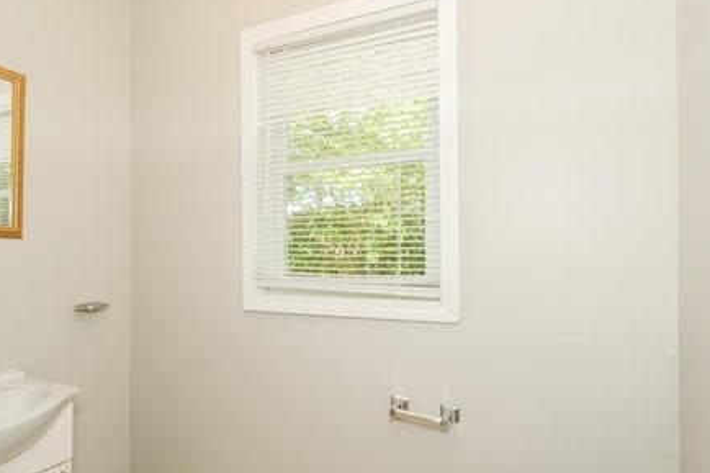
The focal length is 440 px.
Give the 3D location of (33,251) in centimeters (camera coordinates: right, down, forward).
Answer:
(-125, 6, 166)

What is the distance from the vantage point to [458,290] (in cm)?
142

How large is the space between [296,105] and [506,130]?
79cm

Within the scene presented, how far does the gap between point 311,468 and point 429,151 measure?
1228 mm

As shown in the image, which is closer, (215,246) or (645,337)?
(645,337)

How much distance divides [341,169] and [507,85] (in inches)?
24.4

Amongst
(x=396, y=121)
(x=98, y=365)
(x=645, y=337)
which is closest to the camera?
(x=645, y=337)

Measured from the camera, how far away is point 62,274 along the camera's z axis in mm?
1761

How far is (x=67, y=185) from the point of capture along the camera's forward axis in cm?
179

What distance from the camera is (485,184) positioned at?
141 centimetres

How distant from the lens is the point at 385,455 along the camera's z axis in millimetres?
1513

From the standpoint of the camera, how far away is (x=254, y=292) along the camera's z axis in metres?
1.74

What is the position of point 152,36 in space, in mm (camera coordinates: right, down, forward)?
(-930, -913, 2018)

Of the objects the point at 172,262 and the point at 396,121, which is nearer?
the point at 396,121

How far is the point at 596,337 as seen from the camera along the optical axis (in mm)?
1273

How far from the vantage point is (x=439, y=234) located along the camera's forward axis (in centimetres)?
147

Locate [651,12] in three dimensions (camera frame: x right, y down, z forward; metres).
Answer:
(0.80, -0.60, 1.25)

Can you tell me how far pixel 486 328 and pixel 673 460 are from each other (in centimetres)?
57

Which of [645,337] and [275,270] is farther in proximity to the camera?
[275,270]

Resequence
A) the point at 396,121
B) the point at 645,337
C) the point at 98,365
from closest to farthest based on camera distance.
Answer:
the point at 645,337 < the point at 396,121 < the point at 98,365

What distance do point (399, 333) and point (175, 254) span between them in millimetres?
1056

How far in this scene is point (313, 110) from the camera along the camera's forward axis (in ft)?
5.57

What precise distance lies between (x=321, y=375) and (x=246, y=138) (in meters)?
0.97
